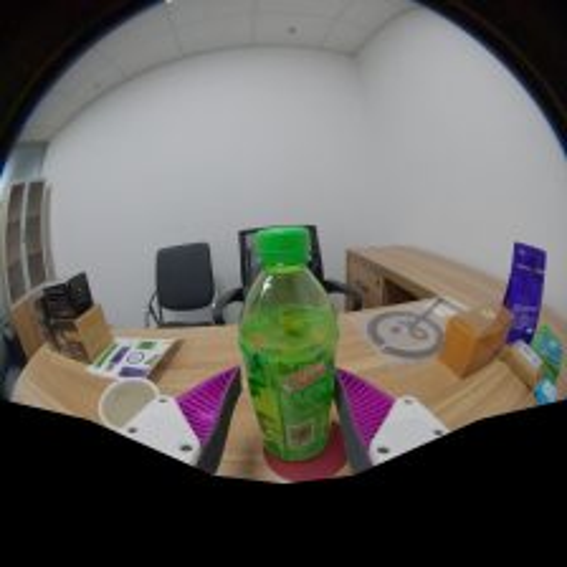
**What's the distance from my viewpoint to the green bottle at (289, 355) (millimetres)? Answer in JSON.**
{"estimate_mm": 100}

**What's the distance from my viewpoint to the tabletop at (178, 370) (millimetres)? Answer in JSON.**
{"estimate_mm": 298}

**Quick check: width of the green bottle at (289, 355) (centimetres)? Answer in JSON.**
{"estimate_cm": 4.9}

